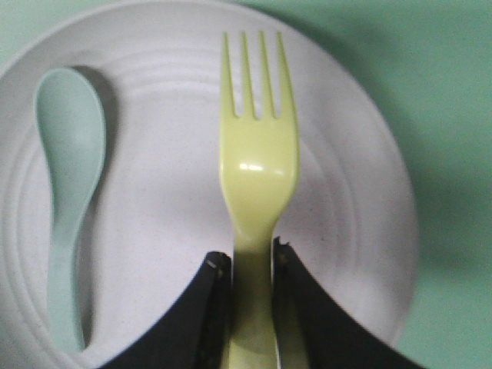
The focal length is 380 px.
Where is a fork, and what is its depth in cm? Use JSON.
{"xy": [258, 145], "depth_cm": 11.3}
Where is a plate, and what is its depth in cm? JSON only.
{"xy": [149, 54], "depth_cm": 19.6}
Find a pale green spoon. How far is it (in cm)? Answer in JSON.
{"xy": [69, 107], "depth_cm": 19.6}
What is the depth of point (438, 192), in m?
0.193
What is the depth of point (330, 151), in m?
0.191
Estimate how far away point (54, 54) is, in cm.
18.6
